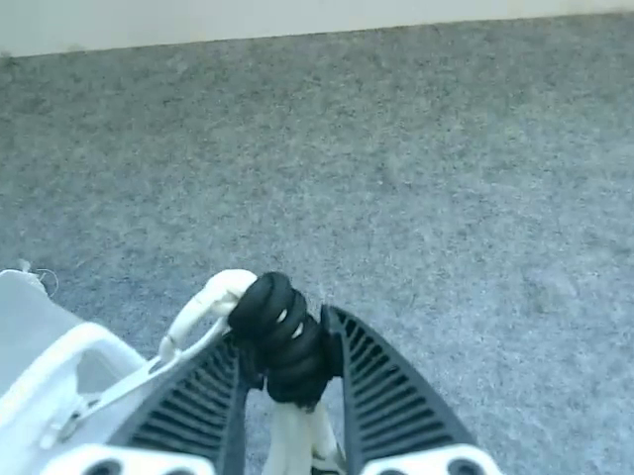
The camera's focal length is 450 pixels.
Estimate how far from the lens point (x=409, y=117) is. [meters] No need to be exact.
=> Along the camera's viewing axis, point (x=409, y=117) is 0.33 meters out.
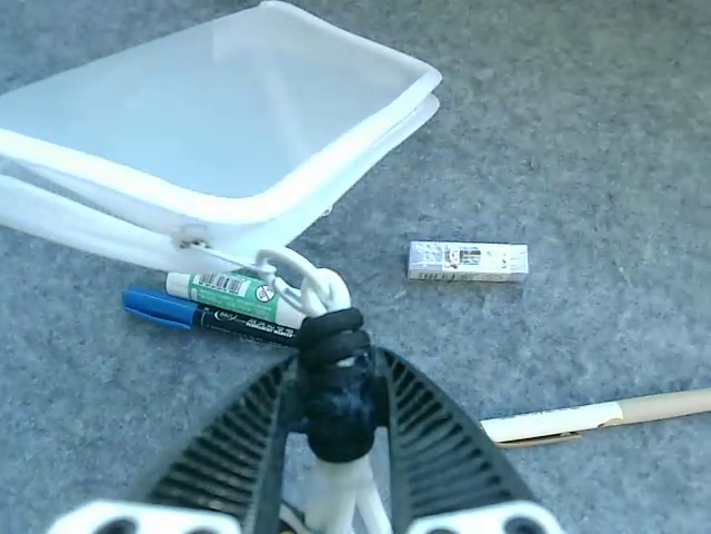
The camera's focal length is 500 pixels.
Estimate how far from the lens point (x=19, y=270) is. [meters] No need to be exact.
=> Along the camera's viewing axis, point (x=19, y=270) is 0.28 meters out.
